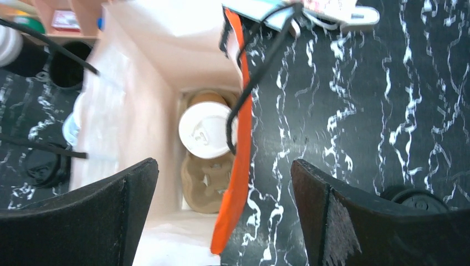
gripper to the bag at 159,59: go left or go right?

Left

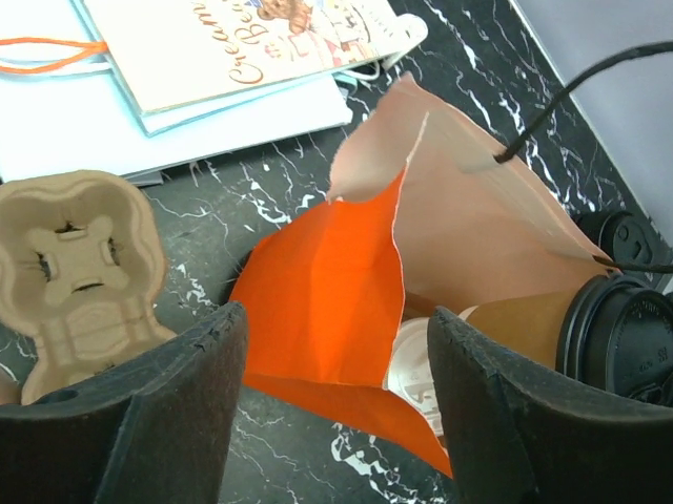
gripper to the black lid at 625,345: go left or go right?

Right

